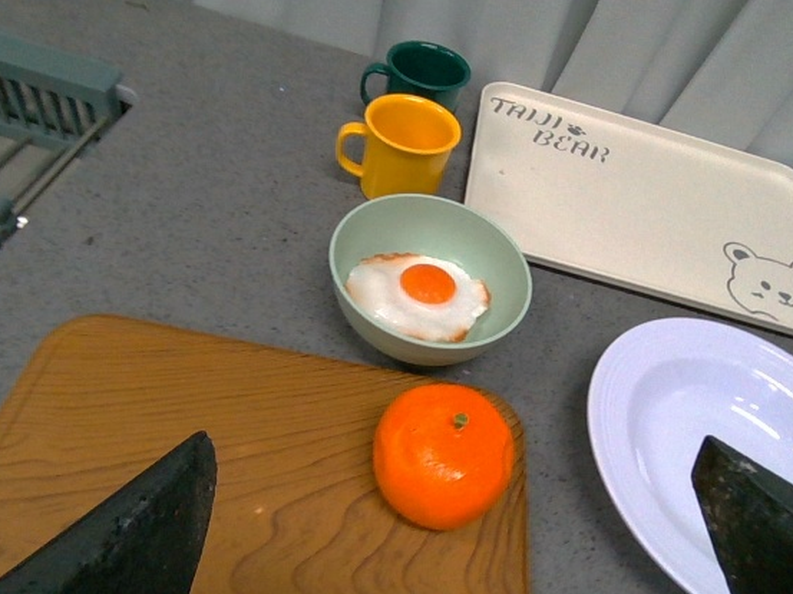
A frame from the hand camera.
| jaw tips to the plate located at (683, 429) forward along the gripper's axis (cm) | 24 |
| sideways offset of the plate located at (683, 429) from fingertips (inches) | 7 right |
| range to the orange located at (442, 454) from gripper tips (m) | 0.18 |
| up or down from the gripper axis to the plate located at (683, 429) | down |
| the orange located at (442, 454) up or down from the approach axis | down |
